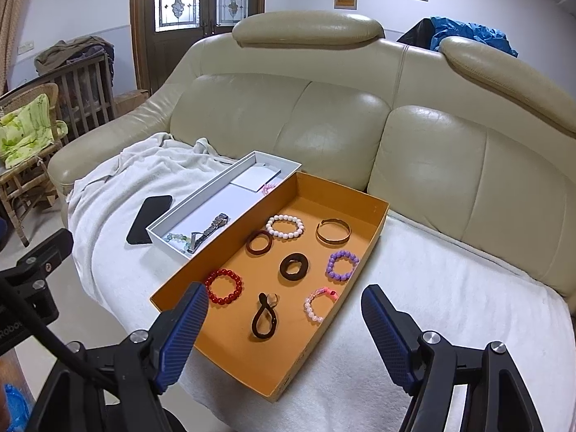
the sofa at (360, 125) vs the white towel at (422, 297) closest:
The white towel
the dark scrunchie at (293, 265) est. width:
0.043 m
